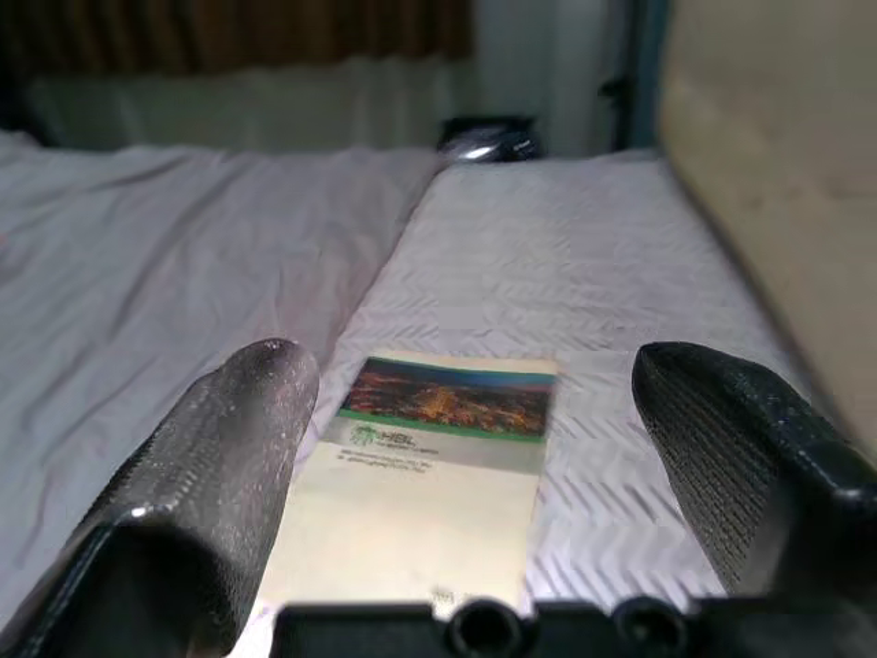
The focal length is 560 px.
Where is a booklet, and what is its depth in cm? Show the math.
Location: (409, 503)
Opposite edges: (305, 467), (533, 502)
Apparent size = √((533 − 305)² + (502 − 467)²) = 231 px
True size ≈ 19.9 cm
Depth = focal length × true size ÷ apparent size = 560 × 19.9 ÷ 231 = 48.2 cm
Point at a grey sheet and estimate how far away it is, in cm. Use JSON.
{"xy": [151, 261], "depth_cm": 83.2}
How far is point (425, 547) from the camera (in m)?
0.414
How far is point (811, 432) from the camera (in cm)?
6.6
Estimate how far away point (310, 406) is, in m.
0.104
